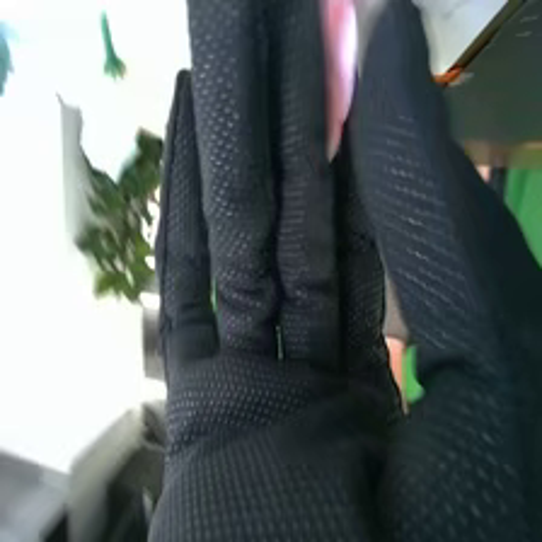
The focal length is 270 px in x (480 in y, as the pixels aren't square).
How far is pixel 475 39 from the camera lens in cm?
9.8

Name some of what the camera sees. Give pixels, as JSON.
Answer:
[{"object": "dark-leaved sprig", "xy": [127, 223]}]
